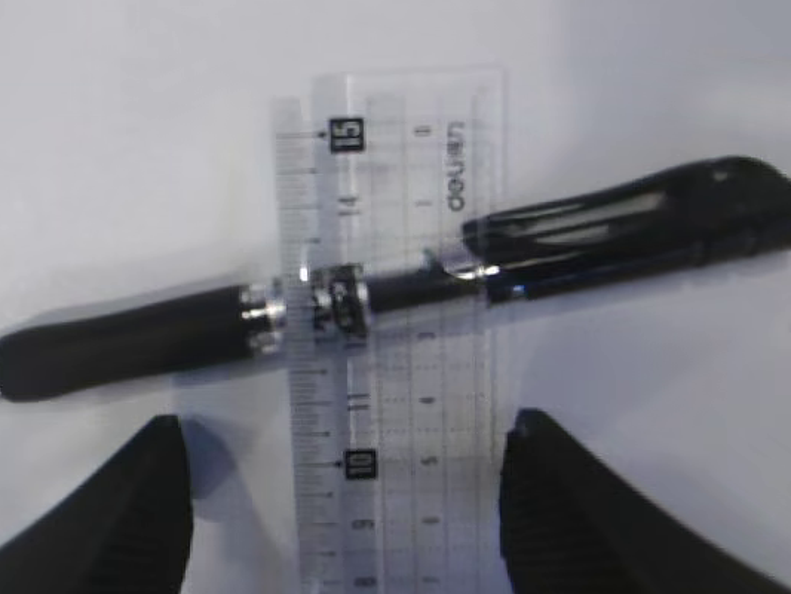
In its own frame, the gripper should go toward the ruler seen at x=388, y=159 by 7 mm to the right and 44 mm up.
Using the gripper's own axes, the move from the fingertips to the pen is 53 mm to the right, 38 mm up and 1 mm forward.
Projected onto the approach axis, the distance from the fingertips to the ruler comes to 11 mm.
